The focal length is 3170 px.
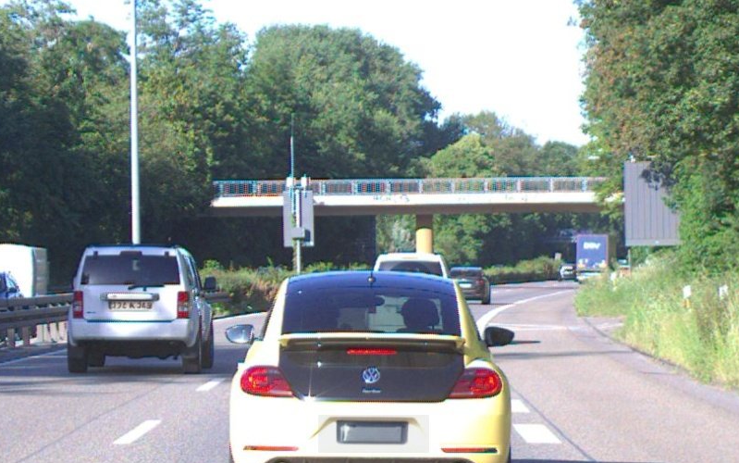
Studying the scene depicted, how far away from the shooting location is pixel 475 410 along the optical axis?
18.4 metres

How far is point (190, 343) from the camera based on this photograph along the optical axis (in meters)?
43.1

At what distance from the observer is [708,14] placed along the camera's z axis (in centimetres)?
5829

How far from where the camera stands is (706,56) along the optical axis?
196 ft

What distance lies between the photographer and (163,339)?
43003mm
